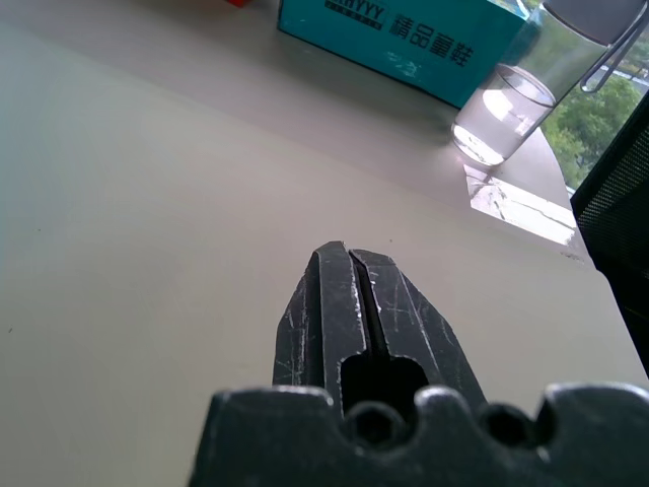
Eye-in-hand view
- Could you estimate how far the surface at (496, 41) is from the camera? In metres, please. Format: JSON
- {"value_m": 0.324}
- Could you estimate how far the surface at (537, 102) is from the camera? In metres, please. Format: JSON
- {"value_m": 0.293}
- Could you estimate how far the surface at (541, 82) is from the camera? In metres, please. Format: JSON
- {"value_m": 0.282}
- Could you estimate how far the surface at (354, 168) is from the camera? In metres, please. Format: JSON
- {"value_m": 0.258}
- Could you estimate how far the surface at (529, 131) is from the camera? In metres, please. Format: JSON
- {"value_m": 0.318}
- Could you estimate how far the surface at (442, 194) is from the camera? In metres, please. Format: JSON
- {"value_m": 0.281}
